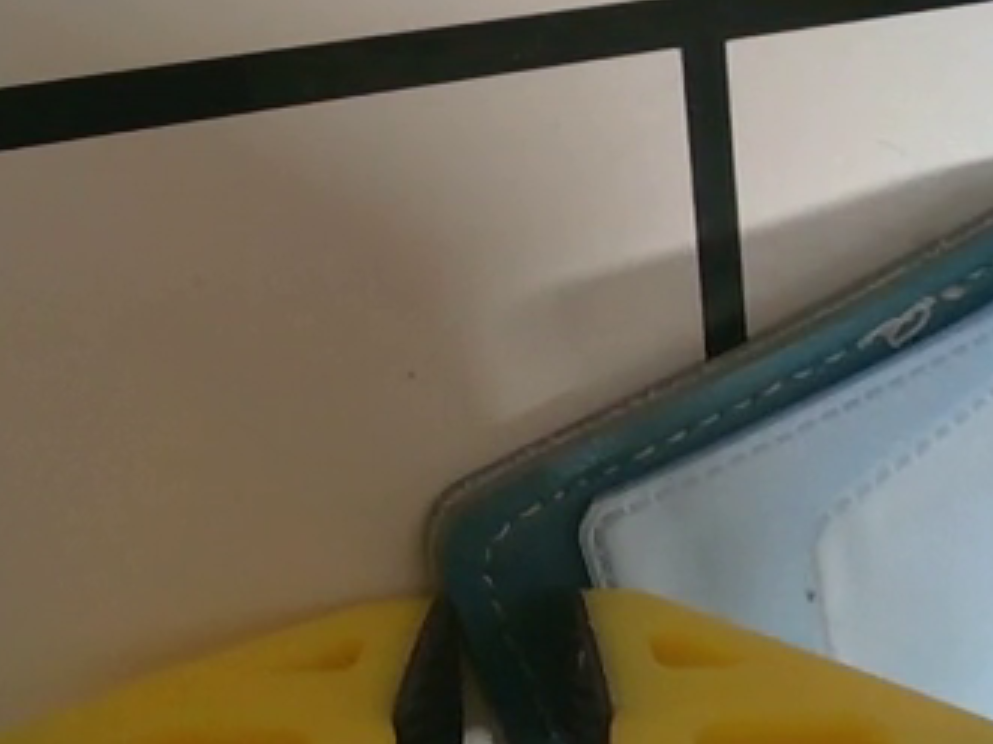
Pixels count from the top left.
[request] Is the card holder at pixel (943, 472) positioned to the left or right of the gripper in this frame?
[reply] Right.
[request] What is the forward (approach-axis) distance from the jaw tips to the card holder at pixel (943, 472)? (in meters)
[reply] 0.011 m.
